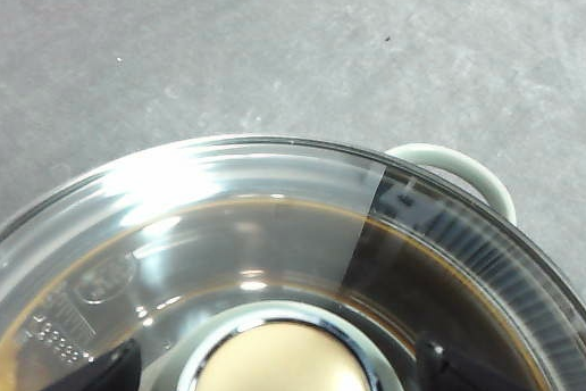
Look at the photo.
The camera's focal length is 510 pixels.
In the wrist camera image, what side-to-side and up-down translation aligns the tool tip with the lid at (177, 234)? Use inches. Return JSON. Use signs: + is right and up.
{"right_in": -1.7, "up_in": 0.1}
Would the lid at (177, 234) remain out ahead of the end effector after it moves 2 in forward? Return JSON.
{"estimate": true}
